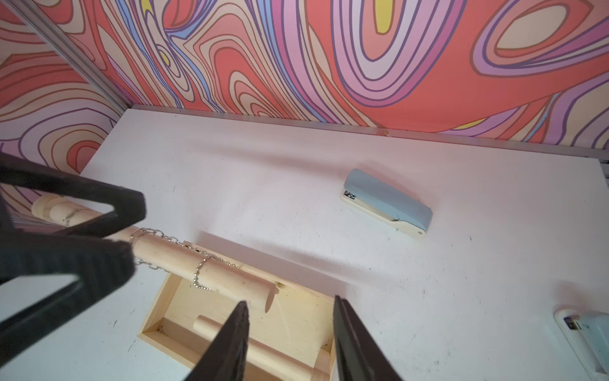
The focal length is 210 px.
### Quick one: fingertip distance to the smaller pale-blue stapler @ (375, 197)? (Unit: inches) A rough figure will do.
roughly 11 in

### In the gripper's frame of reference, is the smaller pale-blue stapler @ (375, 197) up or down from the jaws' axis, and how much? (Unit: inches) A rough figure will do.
down 3 in

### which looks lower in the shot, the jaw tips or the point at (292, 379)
the point at (292, 379)

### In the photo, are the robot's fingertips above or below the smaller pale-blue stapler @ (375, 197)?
below

